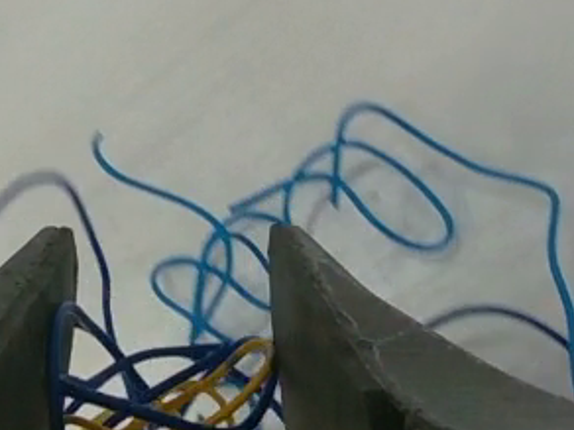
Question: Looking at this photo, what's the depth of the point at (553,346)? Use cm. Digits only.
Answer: 21.4

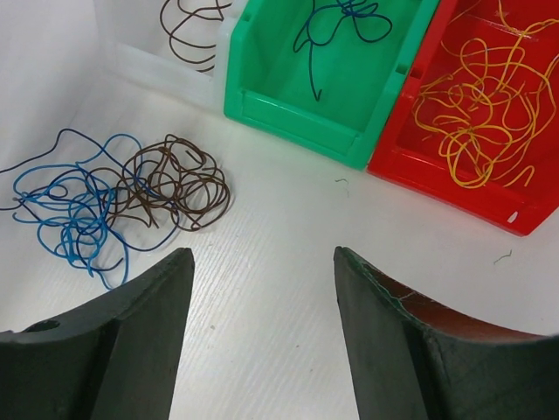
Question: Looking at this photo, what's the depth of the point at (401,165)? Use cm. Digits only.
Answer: 27.1

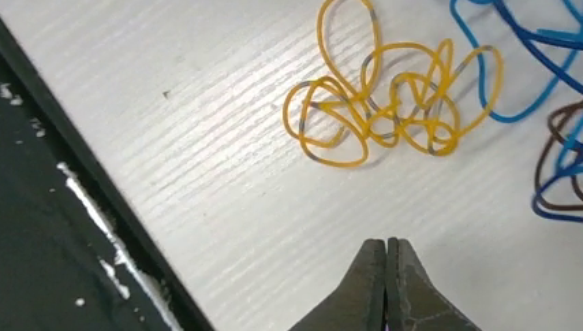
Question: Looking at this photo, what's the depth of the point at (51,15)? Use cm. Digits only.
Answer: 22.0

